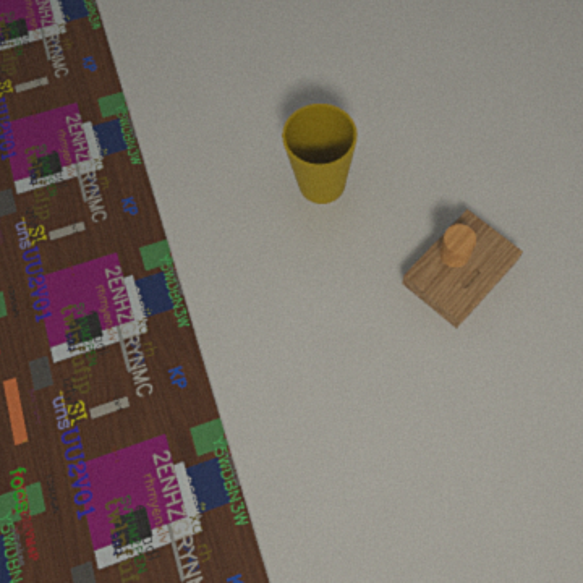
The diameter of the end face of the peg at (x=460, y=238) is 2.9 cm.
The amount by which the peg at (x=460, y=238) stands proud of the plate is 3.2 cm.
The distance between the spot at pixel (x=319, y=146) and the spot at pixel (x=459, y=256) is 18.0 cm.
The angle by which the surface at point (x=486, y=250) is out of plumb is 90°.
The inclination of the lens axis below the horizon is 68°.
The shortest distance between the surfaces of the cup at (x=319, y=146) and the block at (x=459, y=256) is 10.4 cm.
